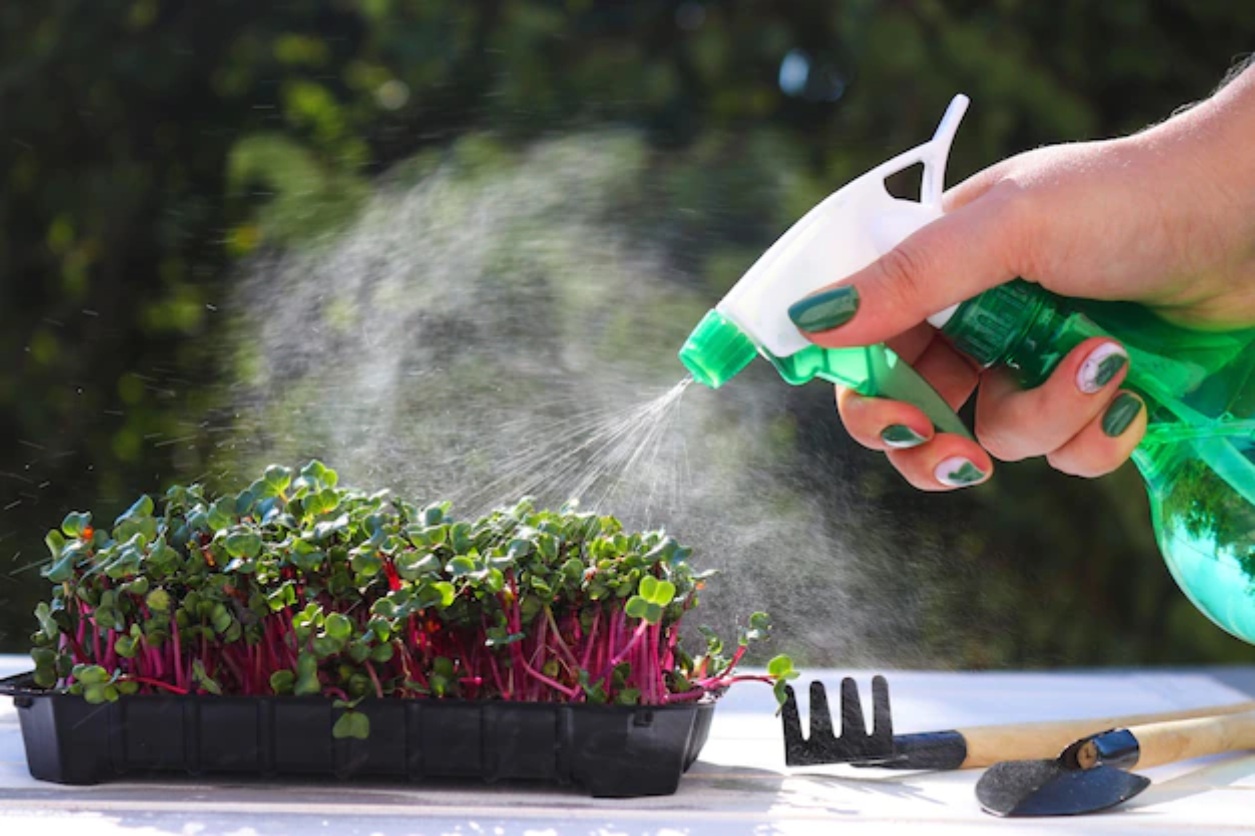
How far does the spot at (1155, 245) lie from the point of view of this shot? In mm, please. It's roughly 541 millimetres from the lens.
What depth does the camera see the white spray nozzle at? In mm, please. Close to 506 millimetres.
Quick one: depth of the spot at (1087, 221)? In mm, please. Close to 526 millimetres.
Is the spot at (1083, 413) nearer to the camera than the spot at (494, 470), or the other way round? The spot at (1083, 413) is nearer.
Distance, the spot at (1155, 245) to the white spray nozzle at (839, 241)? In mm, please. Straight line: 91 millimetres.
